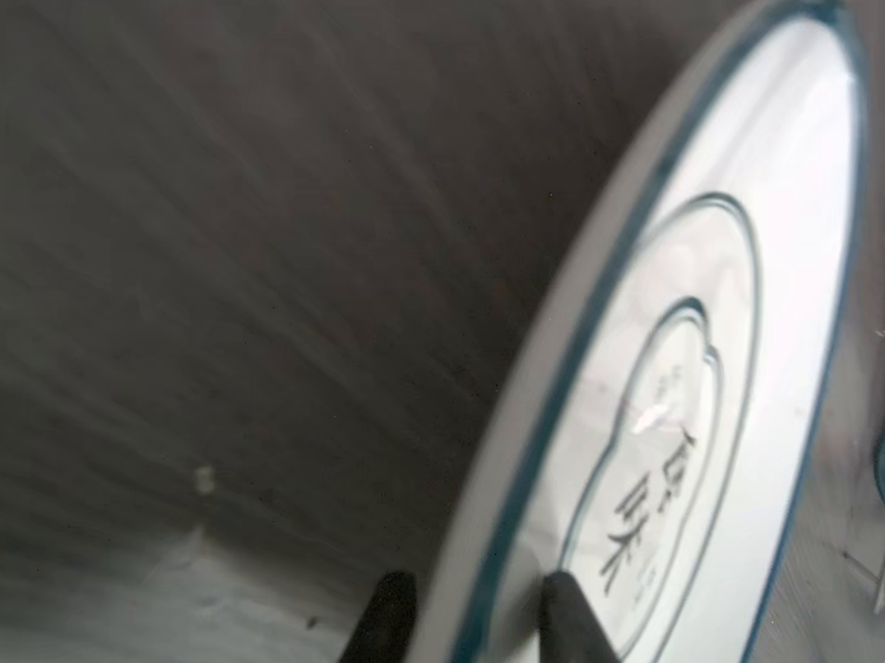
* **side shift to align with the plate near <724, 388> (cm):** 7.3 right
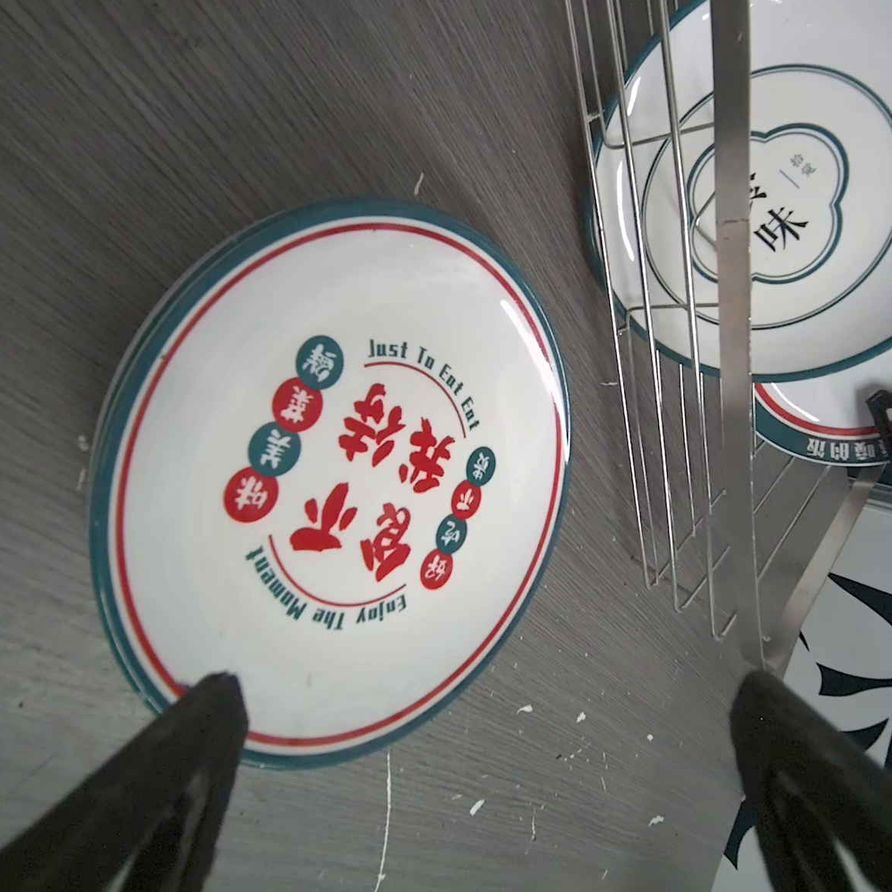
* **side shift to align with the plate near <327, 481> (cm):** 5.7 left
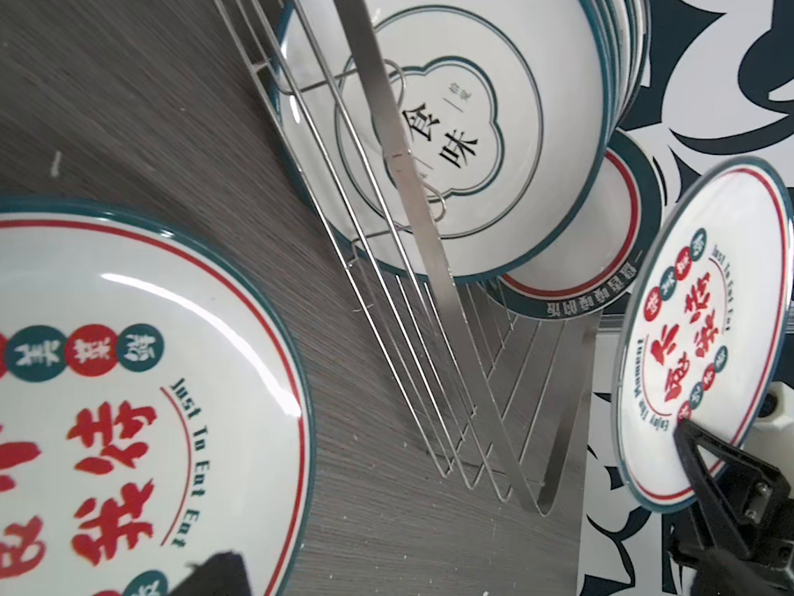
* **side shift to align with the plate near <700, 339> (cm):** 15.6 right
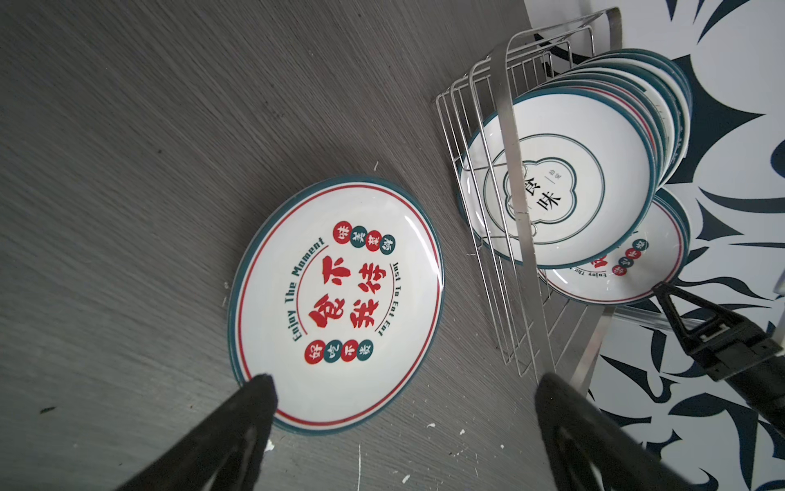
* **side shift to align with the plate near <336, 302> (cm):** 5.3 left
